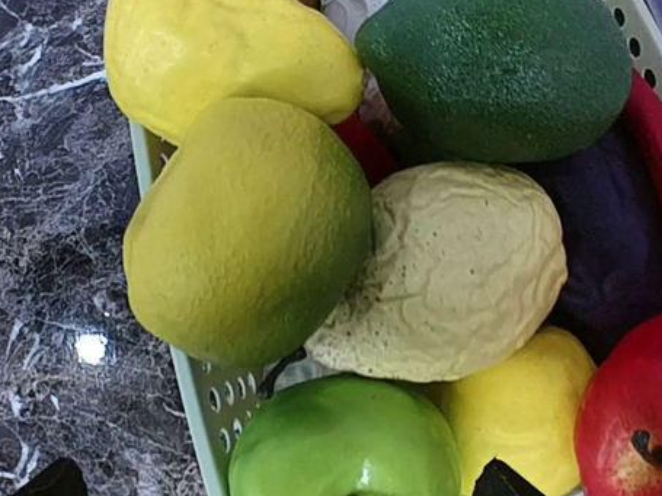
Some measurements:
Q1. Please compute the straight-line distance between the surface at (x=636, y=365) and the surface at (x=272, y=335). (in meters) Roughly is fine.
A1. Around 0.10 meters, point to point.

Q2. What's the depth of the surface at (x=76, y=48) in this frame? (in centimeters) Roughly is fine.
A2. Around 27 centimeters.

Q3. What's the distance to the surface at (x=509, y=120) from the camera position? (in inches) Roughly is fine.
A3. 5 inches, roughly.

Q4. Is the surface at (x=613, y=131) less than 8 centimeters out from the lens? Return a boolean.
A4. False

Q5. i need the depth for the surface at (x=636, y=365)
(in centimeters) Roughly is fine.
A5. Somewhere near 12 centimeters.

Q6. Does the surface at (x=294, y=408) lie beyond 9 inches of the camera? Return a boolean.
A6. False

